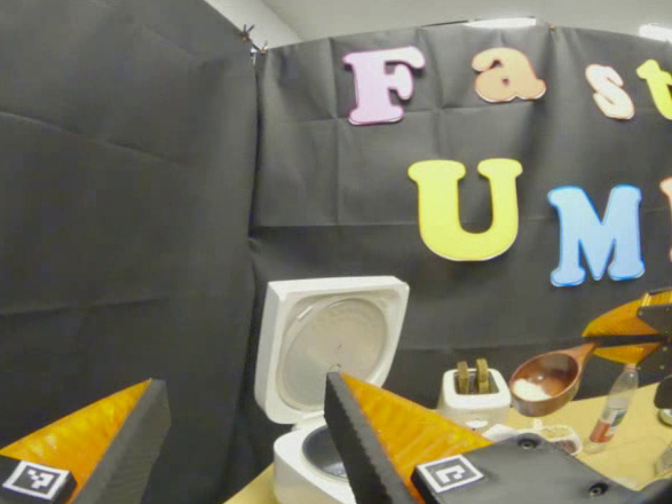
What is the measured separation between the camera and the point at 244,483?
42.44 inches

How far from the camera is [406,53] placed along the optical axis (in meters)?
1.163

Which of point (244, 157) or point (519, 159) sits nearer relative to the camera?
point (519, 159)

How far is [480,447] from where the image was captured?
94 millimetres

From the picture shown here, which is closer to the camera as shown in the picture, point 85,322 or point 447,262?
point 85,322

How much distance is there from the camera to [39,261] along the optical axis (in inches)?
20.14

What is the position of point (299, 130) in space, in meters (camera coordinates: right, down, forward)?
(-0.116, -0.487, 1.223)

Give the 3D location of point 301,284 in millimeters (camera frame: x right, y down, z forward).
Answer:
(-44, 49, 482)

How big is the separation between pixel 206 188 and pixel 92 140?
430mm

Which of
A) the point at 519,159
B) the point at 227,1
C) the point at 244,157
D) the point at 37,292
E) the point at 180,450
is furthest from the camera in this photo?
the point at 227,1

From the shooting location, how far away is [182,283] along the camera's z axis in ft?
3.002

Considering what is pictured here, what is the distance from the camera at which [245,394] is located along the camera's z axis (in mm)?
1090

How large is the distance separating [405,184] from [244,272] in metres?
0.601

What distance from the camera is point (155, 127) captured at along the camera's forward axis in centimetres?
80.9

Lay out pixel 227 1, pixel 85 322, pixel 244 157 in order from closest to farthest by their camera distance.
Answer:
pixel 85 322 < pixel 244 157 < pixel 227 1

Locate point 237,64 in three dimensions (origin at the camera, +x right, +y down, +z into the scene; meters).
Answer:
(-0.344, -0.818, 1.200)

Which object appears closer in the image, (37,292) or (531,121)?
(37,292)

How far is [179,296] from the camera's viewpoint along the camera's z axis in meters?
0.898

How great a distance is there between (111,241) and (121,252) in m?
0.042

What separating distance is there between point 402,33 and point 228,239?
1124mm

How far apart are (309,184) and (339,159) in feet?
0.449

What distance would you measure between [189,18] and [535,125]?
48.20 inches

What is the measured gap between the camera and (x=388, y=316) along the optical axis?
57.7 cm
